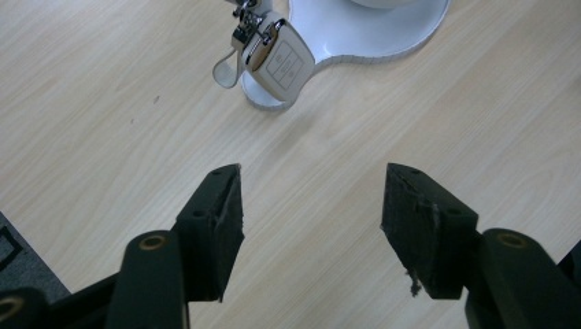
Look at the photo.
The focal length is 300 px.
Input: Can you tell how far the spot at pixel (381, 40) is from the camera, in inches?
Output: 11.5 in
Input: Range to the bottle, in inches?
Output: No bottle in view, so I can't say.
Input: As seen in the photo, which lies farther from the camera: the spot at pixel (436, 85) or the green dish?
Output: I don't see the green dish anywhere in the frame.
